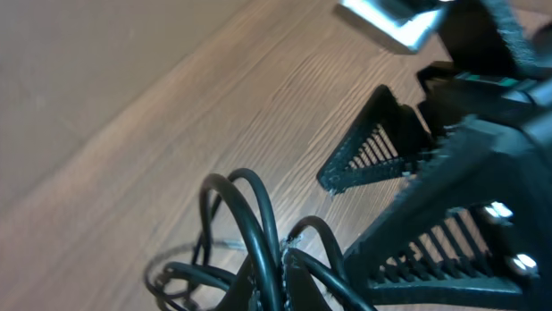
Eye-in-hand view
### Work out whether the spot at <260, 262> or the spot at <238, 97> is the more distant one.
the spot at <238, 97>

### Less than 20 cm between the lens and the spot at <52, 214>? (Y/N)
N

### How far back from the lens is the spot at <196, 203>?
45.5 cm

